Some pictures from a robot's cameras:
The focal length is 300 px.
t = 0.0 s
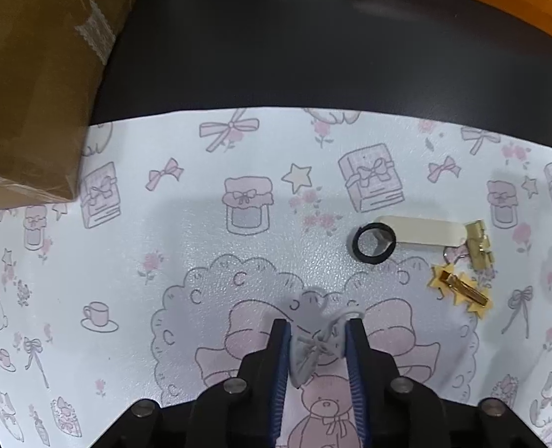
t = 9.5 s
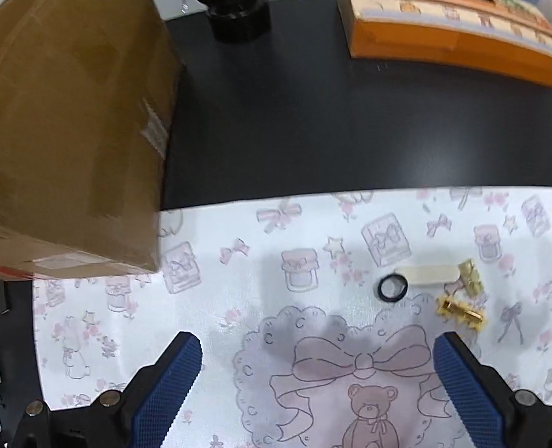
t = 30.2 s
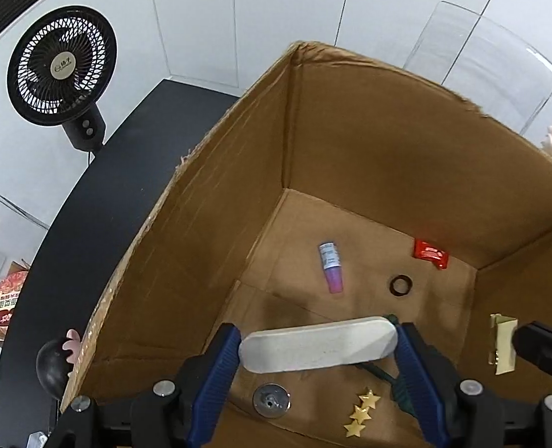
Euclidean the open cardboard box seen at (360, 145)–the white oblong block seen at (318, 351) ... 19.4 cm
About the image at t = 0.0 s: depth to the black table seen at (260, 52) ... 19.6 cm
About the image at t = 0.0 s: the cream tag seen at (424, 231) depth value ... 16.9 cm
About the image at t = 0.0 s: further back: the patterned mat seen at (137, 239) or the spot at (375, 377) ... The patterned mat seen at (137, 239)
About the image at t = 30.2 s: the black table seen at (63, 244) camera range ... 35.2 cm
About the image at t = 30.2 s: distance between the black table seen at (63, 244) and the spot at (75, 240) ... 2.2 cm
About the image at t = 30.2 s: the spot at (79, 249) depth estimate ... 34.9 cm
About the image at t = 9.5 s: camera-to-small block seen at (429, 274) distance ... 22.9 cm
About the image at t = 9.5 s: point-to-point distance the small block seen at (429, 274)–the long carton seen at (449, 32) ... 26.3 cm
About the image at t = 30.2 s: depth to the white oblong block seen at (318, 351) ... 11.2 cm
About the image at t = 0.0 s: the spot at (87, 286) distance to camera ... 18.2 cm
